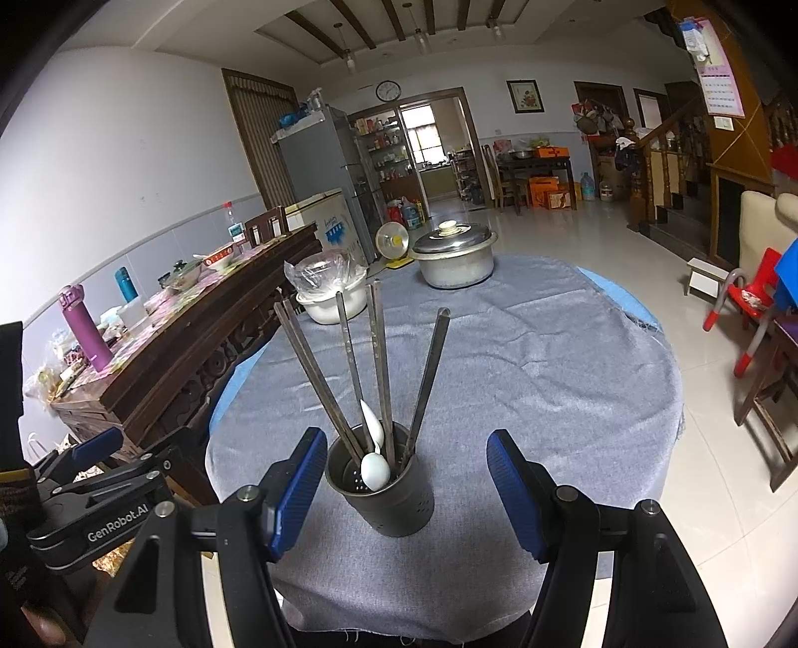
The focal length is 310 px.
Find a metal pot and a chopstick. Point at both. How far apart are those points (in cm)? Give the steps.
Metal pot: at (455, 257), depth ≈ 63.3 cm
Chopstick: at (414, 432), depth ≈ 20.7 cm
Difference in the image plane ≈ 27.9 cm
Depth difference = 63.3 - 20.7 = 42.6 cm
Total distance = sqrt(difference in the image plane^2 + depth difference^2) = sqrt(27.9^2 + 42.6^2) = 50.9 cm
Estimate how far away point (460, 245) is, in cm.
62.9
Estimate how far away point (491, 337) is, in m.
0.50
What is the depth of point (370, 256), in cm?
304.7
